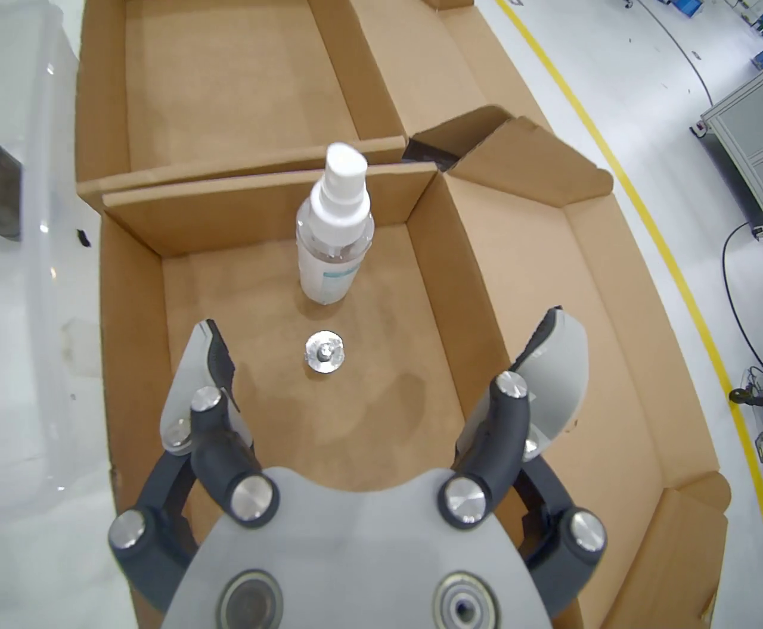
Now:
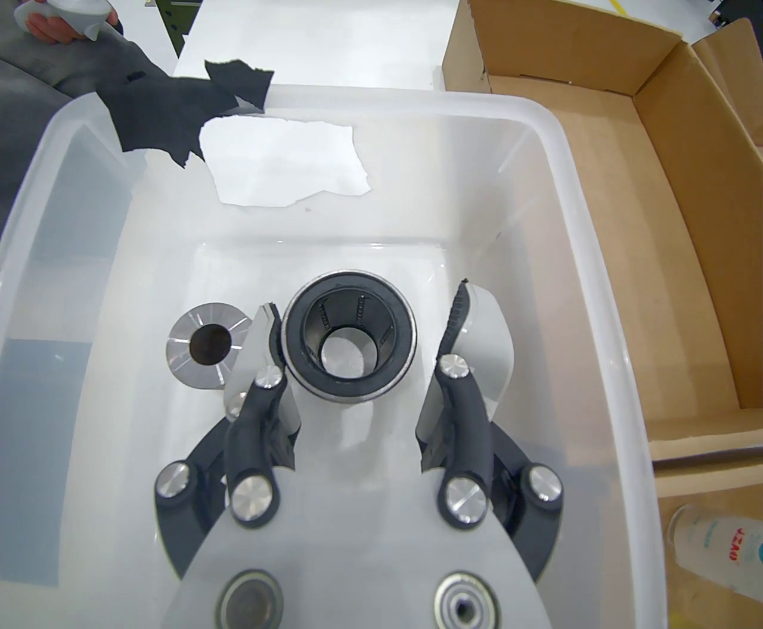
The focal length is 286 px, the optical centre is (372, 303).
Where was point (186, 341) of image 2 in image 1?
out of view
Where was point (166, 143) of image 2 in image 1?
out of view
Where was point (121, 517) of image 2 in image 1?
out of view
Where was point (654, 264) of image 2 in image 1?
[295, 103]
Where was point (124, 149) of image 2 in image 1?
out of view
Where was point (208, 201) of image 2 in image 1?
out of view
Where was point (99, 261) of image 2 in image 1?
out of view
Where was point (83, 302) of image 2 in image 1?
out of view
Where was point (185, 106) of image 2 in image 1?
out of view
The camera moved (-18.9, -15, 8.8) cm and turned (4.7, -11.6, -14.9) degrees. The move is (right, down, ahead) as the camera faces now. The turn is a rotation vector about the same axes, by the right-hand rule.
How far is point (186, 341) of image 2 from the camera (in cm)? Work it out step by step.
Same point in image 1: out of view, so can't triangulate
Estimated depth: about 12.4 cm
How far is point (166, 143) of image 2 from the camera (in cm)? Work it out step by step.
Same point in image 1: out of view, so can't triangulate
Estimated depth: about 11.9 cm
